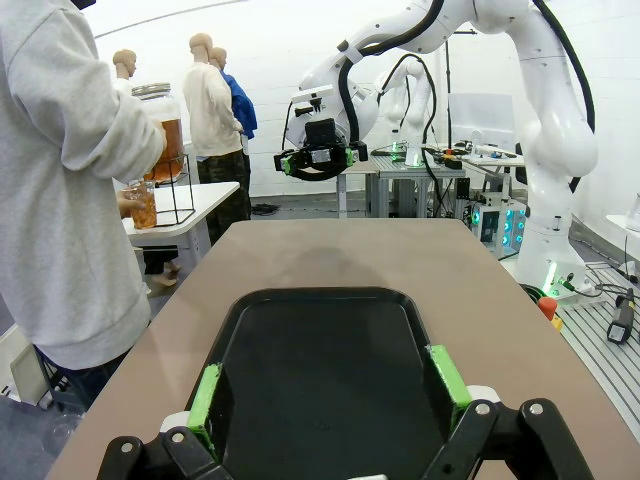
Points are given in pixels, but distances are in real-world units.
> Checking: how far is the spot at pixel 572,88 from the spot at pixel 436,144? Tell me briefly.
Roughly 9.3 ft in a straight line.
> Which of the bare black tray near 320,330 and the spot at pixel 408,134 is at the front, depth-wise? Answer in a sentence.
The closer one is the bare black tray near 320,330.
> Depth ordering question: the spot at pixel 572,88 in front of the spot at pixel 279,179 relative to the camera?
yes
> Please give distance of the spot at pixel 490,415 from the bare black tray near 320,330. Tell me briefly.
Around 1.3 ft.
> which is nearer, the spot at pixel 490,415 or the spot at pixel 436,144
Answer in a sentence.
The spot at pixel 490,415 is the nearer one.
